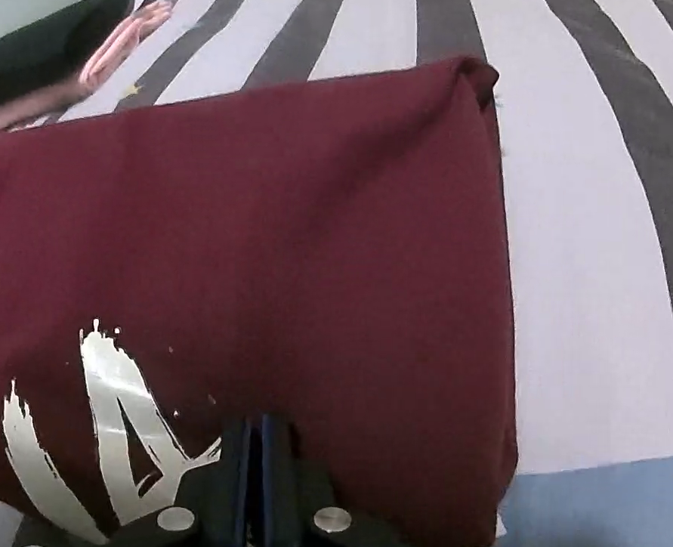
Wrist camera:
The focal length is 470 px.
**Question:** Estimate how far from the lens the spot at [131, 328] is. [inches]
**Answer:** I'd estimate 5.0 in.

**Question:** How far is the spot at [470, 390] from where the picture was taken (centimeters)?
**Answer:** 10.4 cm from the camera.

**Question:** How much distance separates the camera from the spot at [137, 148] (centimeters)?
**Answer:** About 17.0 cm from the camera.

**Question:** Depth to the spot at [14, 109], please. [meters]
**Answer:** I'd say 0.323 m.

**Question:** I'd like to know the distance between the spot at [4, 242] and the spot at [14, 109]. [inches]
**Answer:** That's roughly 10.3 in.

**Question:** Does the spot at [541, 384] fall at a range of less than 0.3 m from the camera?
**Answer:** Yes.

